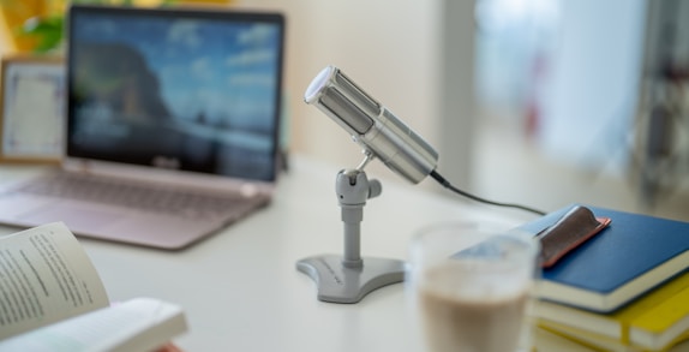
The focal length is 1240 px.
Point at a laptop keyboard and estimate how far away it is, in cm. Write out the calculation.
Location: (135, 195)
Opposite edges: (17, 190), (245, 200)
Size in the image = √((245 - 17)² + (200 - 190)²) = 228 px
True size ≈ 25.8 cm
Depth = focal length · true size / size in the image = 1240 · 25.8 / 228 = 140.3 cm
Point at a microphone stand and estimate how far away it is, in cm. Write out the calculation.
Location: (352, 264)
Opposite edges: (347, 302), (366, 154)
Size in the image = √((366 - 347)² + (302 - 154)²) = 149 px
True size ≈ 13.5 cm
Depth = focal length · true size / size in the image = 1240 · 13.5 / 149 = 112.3 cm
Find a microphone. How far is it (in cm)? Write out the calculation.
Location: (371, 125)
Opposite edges: (313, 78), (430, 172)
Size in the image = √((430 - 313)² + (172 - 78)²) = 150 px
True size ≈ 12.9 cm
Depth = focal length · true size / size in the image = 1240 · 12.9 / 150 = 106.6 cm
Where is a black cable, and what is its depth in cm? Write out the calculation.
Location: (479, 198)
Opposite edges: (431, 176), (544, 214)
Size in the image = √((544 - 431)² + (214 - 176)²) = 119 px
True size ≈ 11.1 cm
Depth = focal length · true size / size in the image = 1240 · 11.1 / 119 = 115.7 cm
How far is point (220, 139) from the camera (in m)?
1.417
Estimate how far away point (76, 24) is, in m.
1.492
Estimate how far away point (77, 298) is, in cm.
101.0
